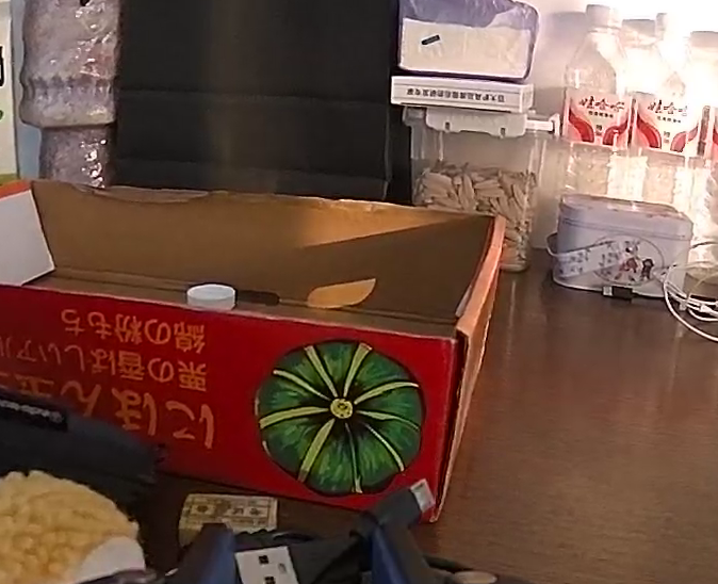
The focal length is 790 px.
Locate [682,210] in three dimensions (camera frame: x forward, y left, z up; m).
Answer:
(0.649, -0.282, 0.074)

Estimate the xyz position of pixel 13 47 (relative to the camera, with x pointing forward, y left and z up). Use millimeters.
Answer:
(718, 342, 253)

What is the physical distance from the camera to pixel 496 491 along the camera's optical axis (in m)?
0.302

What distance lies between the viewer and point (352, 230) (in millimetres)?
486

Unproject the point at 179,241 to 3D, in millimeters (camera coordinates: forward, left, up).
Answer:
(514, 118, 34)

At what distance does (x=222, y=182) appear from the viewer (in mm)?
684

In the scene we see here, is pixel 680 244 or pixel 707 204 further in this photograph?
pixel 707 204

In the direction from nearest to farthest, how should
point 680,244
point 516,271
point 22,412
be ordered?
point 22,412, point 680,244, point 516,271

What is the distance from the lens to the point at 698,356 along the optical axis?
0.472m

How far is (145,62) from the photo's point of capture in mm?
680

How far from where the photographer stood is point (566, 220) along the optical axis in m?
0.594

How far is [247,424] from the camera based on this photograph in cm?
27.8

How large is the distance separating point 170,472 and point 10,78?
53.6 cm

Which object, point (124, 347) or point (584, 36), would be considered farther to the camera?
point (584, 36)

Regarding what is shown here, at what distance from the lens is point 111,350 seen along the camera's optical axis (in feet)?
0.924

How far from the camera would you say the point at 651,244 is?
58.0 centimetres

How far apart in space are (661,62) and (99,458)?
59.9cm

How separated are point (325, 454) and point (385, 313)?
0.225m

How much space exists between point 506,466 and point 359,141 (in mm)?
374

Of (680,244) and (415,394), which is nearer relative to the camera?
(415,394)

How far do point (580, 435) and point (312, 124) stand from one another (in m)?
0.383

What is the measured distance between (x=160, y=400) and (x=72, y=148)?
51.6 cm

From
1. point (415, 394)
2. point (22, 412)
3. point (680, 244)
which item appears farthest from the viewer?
point (680, 244)
